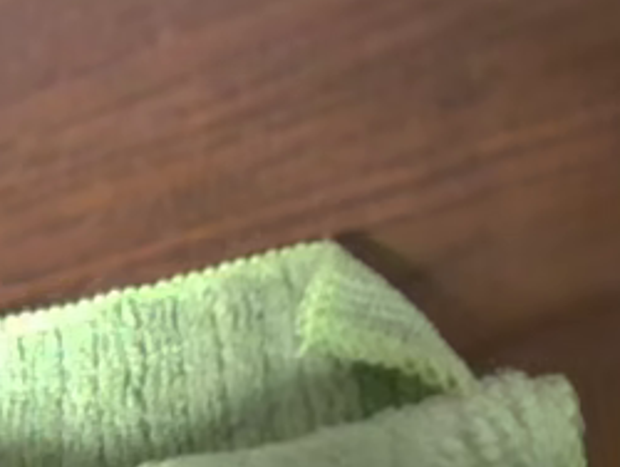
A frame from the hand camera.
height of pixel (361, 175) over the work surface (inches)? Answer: 0.0 in
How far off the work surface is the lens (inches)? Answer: 5.1 in
